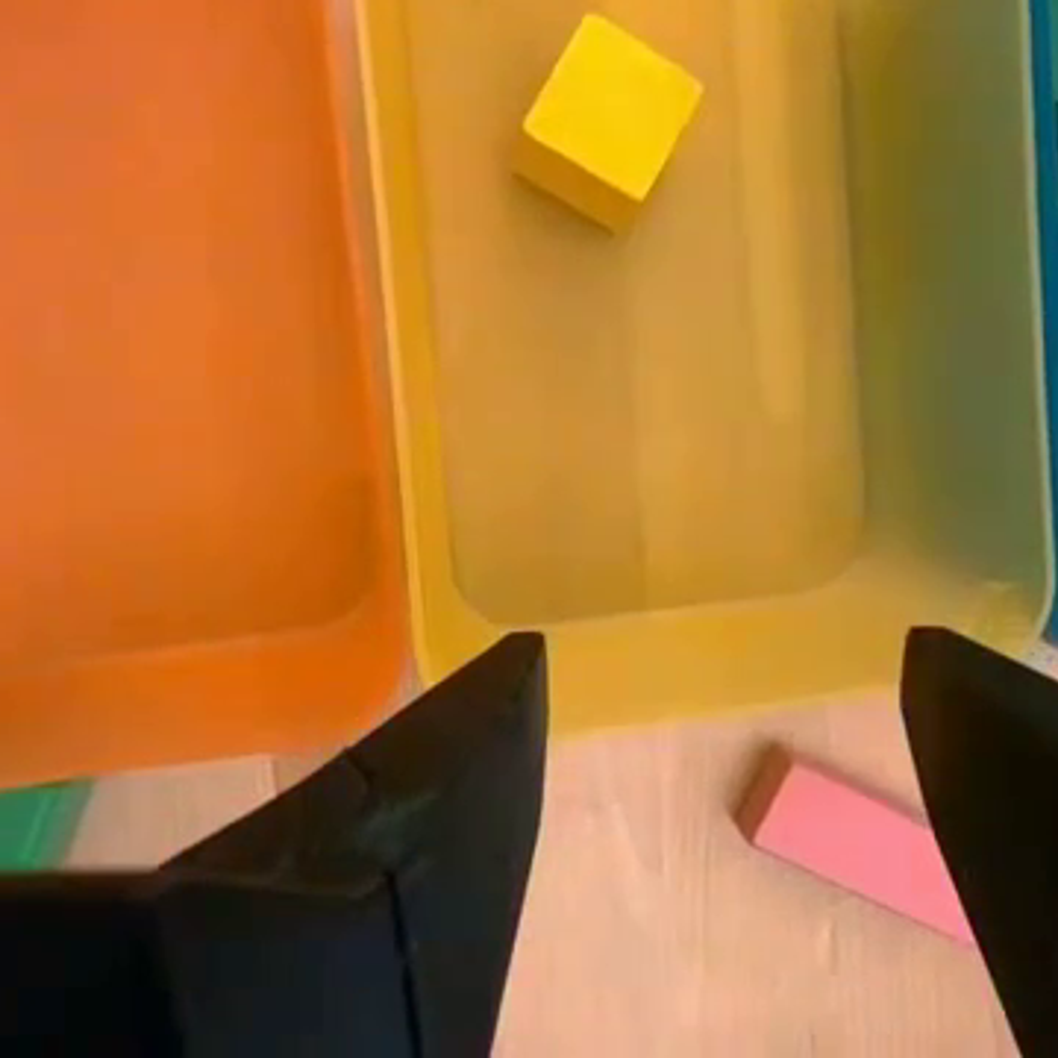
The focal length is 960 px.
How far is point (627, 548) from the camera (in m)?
0.243
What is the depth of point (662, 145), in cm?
20.4
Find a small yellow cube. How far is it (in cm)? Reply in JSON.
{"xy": [618, 98], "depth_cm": 20.1}
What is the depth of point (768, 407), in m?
0.246
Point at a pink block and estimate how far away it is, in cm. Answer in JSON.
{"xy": [815, 821], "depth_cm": 24.5}
